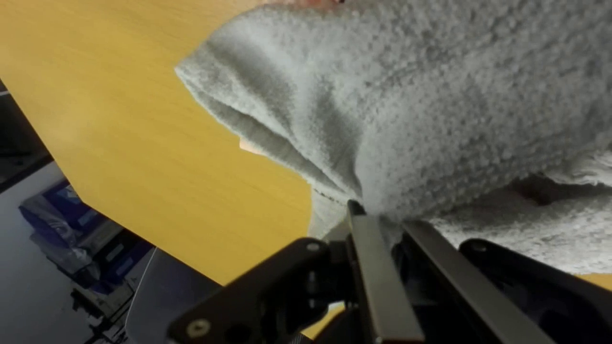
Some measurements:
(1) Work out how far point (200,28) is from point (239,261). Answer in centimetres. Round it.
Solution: Straight line: 38 centimetres.
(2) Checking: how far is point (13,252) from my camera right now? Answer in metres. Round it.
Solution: About 3.09 metres.
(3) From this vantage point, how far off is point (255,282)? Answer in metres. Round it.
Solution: Point (255,282) sits about 0.10 metres away.
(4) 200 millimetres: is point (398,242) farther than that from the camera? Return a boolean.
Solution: false
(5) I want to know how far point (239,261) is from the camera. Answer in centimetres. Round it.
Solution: Somewhere near 57 centimetres.
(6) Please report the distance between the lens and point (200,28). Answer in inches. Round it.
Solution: Maybe 11 inches.
